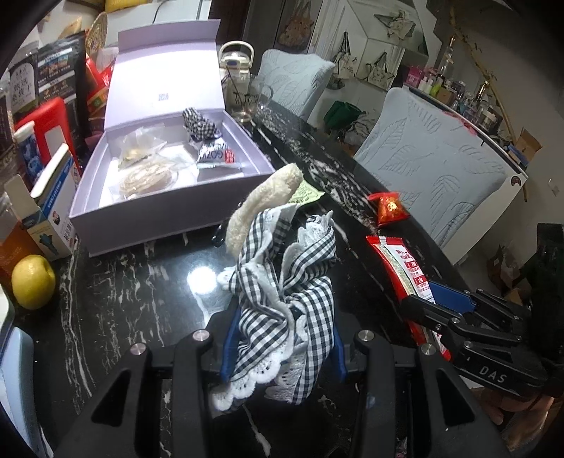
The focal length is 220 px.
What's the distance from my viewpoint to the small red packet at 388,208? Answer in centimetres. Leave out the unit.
28.4

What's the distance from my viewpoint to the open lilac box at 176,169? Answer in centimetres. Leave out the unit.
27.9

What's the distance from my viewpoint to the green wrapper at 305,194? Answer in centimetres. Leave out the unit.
28.0

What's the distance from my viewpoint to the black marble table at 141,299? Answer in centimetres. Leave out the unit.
15.9

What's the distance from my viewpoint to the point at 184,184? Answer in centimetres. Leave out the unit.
26.2

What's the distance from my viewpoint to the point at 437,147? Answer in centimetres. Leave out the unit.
45.9

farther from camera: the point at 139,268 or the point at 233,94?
point at 233,94

